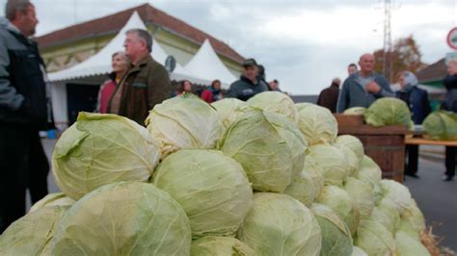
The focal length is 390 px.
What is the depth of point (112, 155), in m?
1.26
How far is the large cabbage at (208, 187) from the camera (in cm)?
127.6
